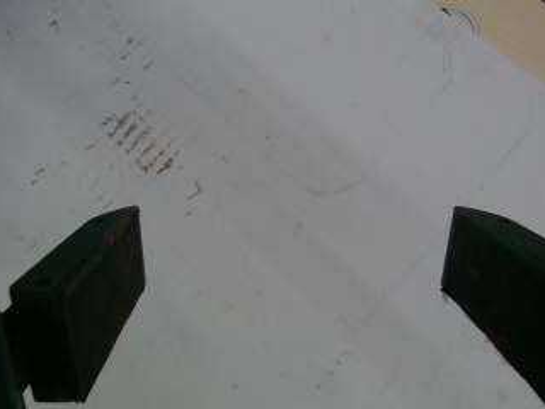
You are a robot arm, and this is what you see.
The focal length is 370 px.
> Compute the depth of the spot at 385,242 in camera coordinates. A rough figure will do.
25 centimeters
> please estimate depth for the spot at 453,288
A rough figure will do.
9 centimeters
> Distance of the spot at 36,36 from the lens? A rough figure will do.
29 centimeters
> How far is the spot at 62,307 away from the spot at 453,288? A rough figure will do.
9 centimeters
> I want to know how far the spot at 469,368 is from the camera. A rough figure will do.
23 centimeters
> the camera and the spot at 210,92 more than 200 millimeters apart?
yes
